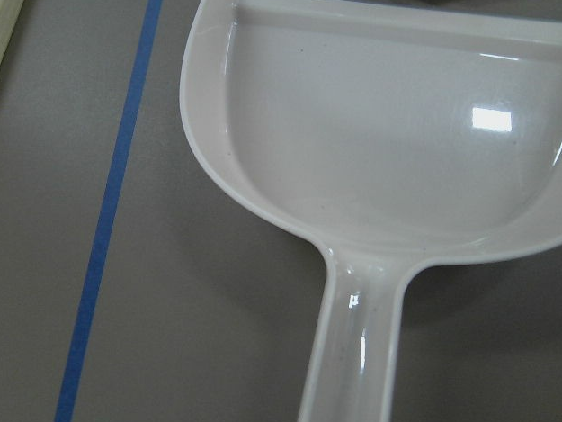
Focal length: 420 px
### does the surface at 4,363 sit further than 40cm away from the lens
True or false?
false

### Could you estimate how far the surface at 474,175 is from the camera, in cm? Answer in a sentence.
The surface at 474,175 has a depth from the camera of 23.1cm.

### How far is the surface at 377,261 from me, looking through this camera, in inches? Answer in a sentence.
Relative to the camera, the surface at 377,261 sits at a depth of 7.8in.

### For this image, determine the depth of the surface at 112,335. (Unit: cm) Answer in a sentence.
The surface at 112,335 is at a depth of 23.8cm.

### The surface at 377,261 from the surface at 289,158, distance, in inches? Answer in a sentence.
The real-world distance between the surface at 377,261 and the surface at 289,158 is approximately 3.3in.

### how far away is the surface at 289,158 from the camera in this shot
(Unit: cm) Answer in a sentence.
The camera sees the surface at 289,158 at a depth of 24.7cm.

